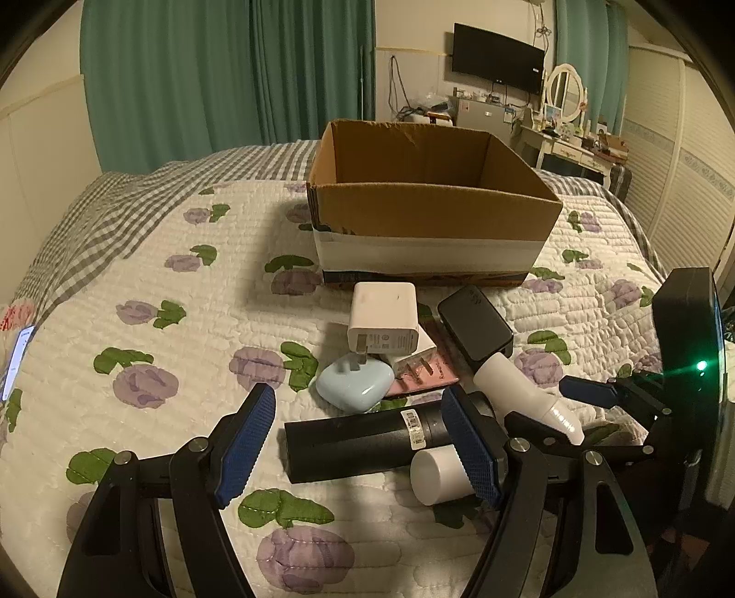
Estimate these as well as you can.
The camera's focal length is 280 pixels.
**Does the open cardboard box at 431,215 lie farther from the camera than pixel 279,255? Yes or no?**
No.

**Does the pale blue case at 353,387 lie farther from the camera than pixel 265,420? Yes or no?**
Yes.

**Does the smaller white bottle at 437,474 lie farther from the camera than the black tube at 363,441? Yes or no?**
No.

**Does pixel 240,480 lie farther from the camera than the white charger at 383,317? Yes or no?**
No.

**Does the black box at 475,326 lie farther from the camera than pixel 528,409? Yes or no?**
Yes.

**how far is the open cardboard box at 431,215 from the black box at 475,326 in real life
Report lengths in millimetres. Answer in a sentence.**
The real-world distance between the black box at 475,326 and the open cardboard box at 431,215 is approximately 94 millimetres.

